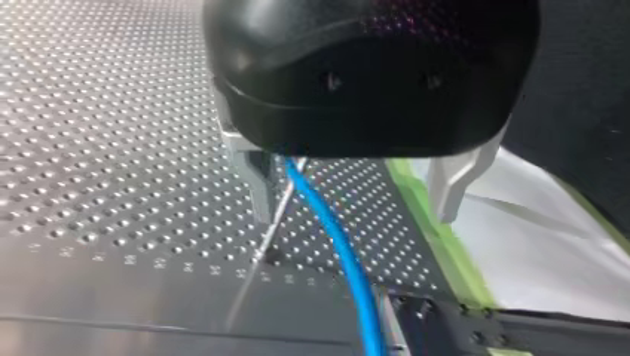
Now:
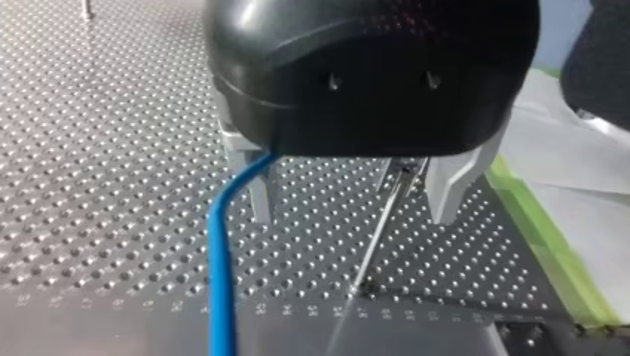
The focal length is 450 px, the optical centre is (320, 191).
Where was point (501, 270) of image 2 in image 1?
[398, 252]
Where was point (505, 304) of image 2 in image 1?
[399, 281]
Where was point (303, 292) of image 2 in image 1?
[206, 253]
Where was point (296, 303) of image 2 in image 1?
[198, 261]
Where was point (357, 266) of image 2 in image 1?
[263, 234]
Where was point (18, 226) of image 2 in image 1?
out of view
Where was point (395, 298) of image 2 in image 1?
[299, 266]
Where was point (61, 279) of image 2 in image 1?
out of view
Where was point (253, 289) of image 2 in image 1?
[153, 245]
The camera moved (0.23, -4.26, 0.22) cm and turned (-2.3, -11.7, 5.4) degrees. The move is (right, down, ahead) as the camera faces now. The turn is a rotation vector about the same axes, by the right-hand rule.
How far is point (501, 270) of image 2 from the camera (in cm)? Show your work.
Same point in image 1: (398, 252)
Lens distortion: small
Without the rotation = (398, 252) rotated by (2.3, 11.7, -5.4) degrees = (502, 224)
Parallax in y = 224 - 270 = -46 px
Pixels from centre = 224 - 191 = 33 px
Depth = (focal length * move down - pixels from centre * move ahead) / parallax = (450 * (-4.26) - 33 * 0.22) / (-46) = (-1917 - 7.26) / (-46) = -1924.26 / (-46) = 41.8 cm
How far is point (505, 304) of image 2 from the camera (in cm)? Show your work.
Same point in image 1: (399, 281)
Lens distortion: small
Without the rotation = (399, 281) rotated by (2.3, 11.7, -5.4) degrees = (506, 255)
Parallax in y = 255 - 304 = -49 px
Pixels from centre = 255 - 191 = 64 px
Depth = (focal length * move down - pixels from centre * move ahead) / parallax = (450 * (-4.26) - 64 * 0.22) / (-49) = (-1917 - 14.08) / (-49) = -1931.08 / (-49) = 39.4 cm
